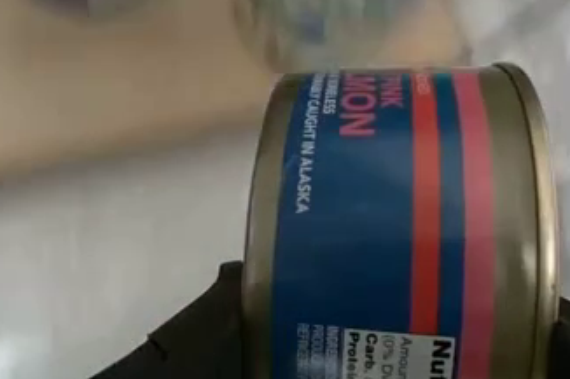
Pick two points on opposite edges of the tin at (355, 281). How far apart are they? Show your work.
Real span ≈ 4.3 cm
Edges: (245, 281), (555, 281)
Span in the image = 555 − 245 = 310 px
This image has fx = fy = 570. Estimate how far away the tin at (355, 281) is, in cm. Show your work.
Distance = focal length × real span / span in the image = 570 × 4.3 / 310 = 7.9 cm
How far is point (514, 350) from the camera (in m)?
0.077
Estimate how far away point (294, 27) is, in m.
0.282
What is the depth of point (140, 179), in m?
0.307
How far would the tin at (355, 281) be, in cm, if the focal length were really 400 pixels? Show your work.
Distance = focal length × real span / span in the image = 400 × 4.3 / 310 = 5.5 cm
